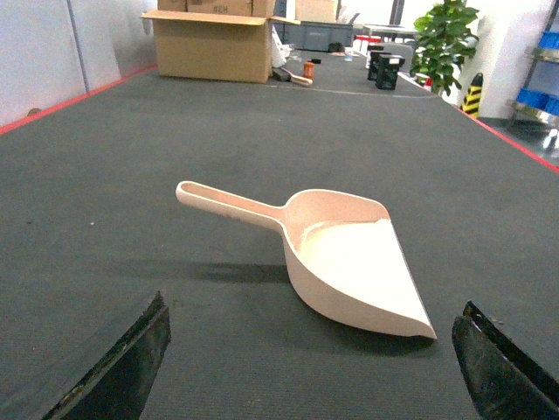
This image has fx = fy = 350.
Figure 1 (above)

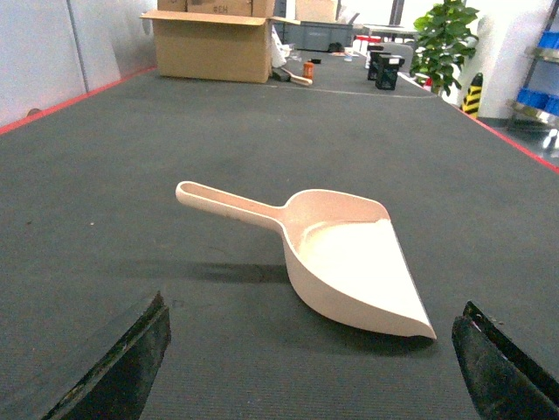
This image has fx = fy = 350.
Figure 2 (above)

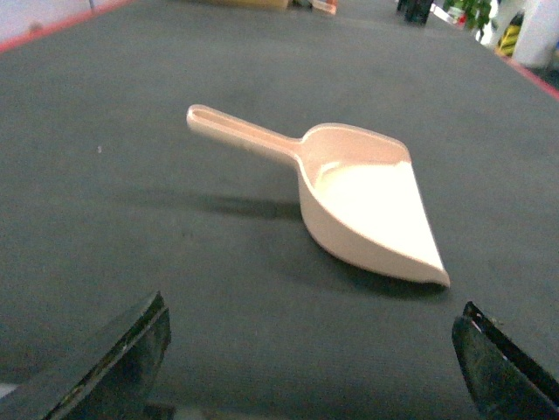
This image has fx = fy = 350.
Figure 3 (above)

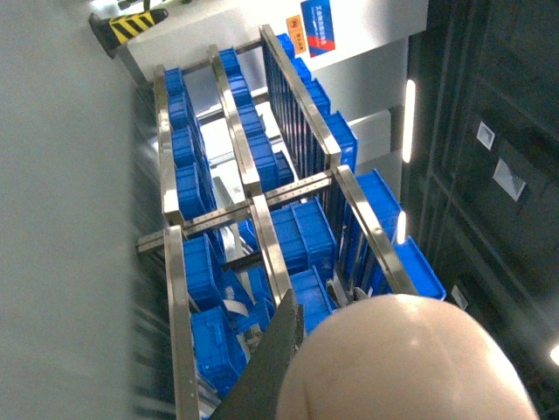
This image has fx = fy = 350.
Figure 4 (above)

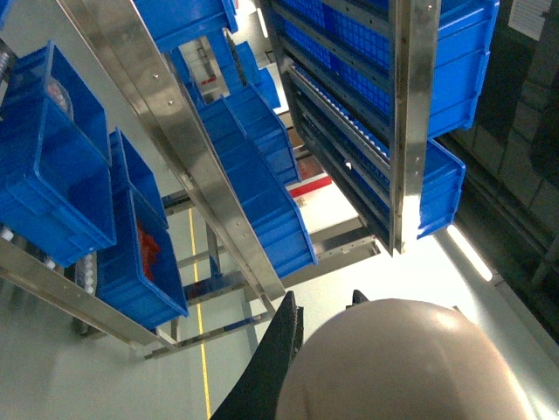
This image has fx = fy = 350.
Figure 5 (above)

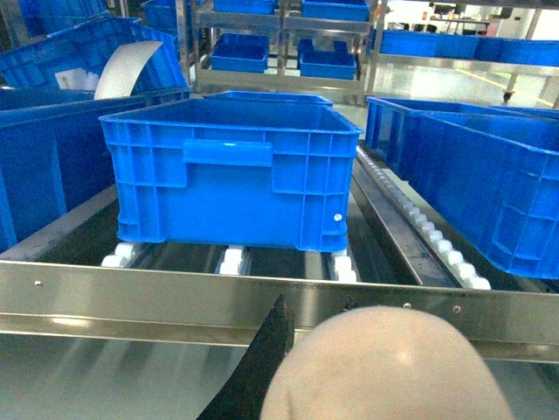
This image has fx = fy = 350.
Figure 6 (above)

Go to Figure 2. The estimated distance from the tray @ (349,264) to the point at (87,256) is 32.4cm.
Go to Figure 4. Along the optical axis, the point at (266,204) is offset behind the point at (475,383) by 222.1cm.
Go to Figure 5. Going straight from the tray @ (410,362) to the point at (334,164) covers 163.5cm.
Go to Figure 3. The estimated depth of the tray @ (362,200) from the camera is 42.9cm.
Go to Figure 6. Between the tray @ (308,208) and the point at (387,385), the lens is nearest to the point at (387,385).
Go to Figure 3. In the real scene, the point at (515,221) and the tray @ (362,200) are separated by 19.1cm, point to point.
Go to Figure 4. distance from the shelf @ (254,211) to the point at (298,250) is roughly 39.8cm
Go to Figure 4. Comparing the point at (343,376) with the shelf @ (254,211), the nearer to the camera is the point at (343,376).
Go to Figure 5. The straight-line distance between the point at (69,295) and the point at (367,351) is 119.6cm.
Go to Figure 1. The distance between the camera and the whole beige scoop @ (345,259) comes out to 44.8cm.
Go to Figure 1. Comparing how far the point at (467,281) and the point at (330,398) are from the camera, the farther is the point at (467,281).
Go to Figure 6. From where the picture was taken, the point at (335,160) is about 41.8cm away.
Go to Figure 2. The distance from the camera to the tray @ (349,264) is 44.1cm.
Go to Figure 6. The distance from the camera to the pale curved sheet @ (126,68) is 76.6cm.
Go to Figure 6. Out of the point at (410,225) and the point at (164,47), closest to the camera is the point at (410,225).
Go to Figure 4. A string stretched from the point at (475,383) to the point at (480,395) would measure 0.2cm.
